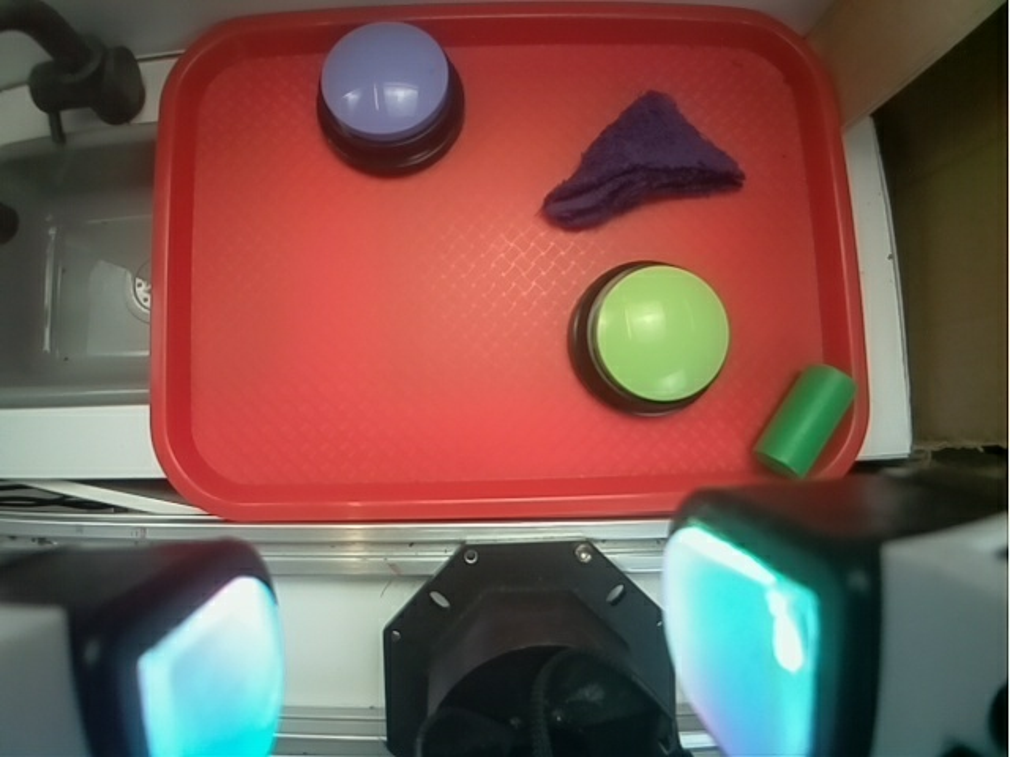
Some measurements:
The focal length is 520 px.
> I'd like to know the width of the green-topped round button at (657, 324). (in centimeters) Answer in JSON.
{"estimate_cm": 7.4}
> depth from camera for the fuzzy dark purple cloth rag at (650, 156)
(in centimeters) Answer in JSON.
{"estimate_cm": 28.4}
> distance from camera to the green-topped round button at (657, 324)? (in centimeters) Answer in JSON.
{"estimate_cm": 27.0}
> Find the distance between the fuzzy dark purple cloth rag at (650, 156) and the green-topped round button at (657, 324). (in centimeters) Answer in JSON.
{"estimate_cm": 9.6}
